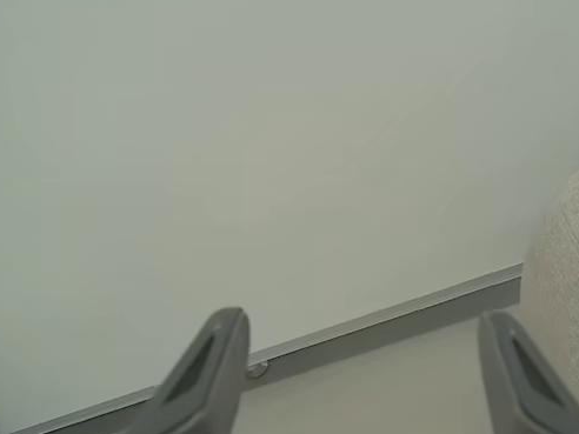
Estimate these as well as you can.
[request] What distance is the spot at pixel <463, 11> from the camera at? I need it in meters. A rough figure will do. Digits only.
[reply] 0.60
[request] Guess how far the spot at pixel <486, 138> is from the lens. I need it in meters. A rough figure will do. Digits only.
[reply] 0.66
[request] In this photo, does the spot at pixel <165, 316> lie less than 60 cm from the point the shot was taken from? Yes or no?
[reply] no
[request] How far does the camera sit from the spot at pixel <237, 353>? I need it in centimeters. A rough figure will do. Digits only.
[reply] 10
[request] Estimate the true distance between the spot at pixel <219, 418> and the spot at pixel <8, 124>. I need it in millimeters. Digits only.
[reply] 664
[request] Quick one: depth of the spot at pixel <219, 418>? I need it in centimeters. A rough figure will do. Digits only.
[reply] 9
